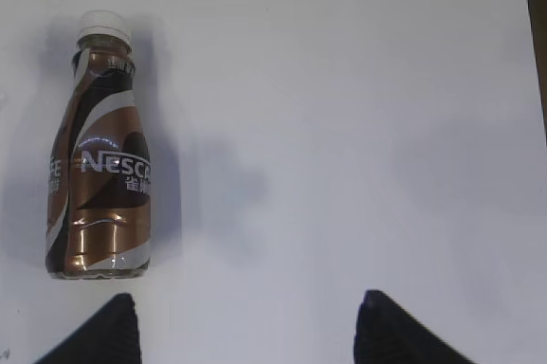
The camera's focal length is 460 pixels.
gap between jaw tips and the white cap near (95, 22)?
A. 0.236 meters B. 0.113 meters C. 0.054 meters D. 0.491 meters
A. 0.236 meters
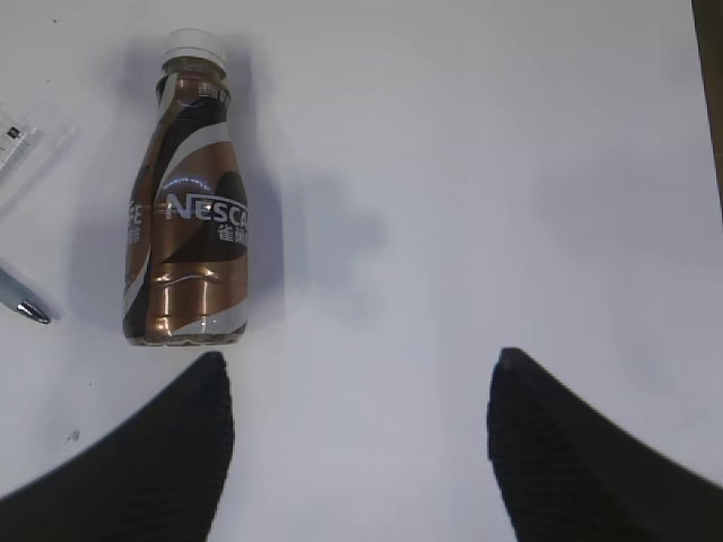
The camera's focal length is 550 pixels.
gap between jaw tips and the white cap near (186, 42)?
A. 0.234 meters B. 0.057 meters C. 0.091 meters D. 0.146 meters
A. 0.234 meters
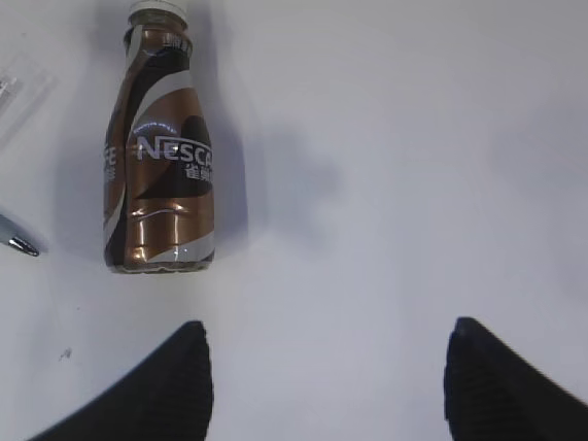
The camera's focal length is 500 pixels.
gap between jaw tips and the grey-barrelled pen near (10, 237)?
A. 0.257 meters B. 0.462 meters C. 1.488 meters D. 0.829 meters
A. 0.257 meters
